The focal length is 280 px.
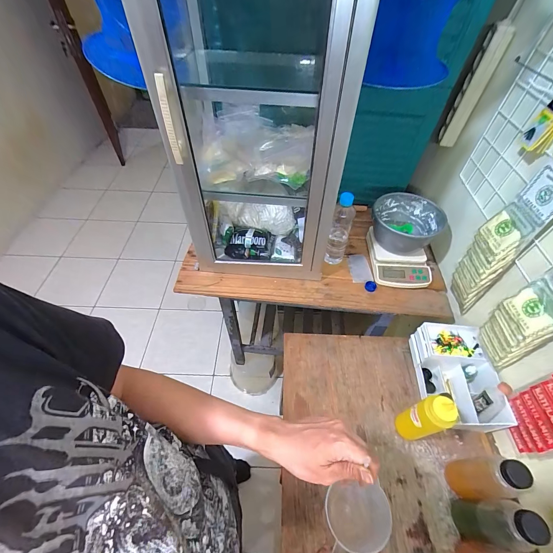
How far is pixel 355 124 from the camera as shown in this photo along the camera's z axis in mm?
764

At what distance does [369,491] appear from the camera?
0.49 metres

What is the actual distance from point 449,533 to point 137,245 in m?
2.12

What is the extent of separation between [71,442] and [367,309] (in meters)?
0.69

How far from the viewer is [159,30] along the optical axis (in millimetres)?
449

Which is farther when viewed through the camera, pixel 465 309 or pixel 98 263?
pixel 98 263

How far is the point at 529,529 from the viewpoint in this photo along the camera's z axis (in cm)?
40.0

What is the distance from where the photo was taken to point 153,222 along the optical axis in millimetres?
2127

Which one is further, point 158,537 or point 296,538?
point 296,538

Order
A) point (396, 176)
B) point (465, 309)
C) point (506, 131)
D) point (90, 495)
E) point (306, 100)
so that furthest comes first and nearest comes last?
point (396, 176), point (465, 309), point (506, 131), point (306, 100), point (90, 495)

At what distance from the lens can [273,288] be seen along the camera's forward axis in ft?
2.57

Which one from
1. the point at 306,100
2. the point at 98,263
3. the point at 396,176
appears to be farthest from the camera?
the point at 98,263

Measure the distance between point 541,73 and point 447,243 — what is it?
40.0cm

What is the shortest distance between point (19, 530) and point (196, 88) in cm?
57.6

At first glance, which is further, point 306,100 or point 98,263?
point 98,263

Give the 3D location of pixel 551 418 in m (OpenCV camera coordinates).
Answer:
(0.487, 0.252, 0.479)

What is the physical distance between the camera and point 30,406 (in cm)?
19.7

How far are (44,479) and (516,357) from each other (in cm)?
75.4

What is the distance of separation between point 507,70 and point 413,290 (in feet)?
1.77

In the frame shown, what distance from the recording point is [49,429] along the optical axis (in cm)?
19.8

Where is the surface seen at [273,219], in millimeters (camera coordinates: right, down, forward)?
(-8, -160, 782)

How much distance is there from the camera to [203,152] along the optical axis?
0.68 meters

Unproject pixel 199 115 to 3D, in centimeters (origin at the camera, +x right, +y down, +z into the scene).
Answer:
(-20.9, -43.5, 75.4)
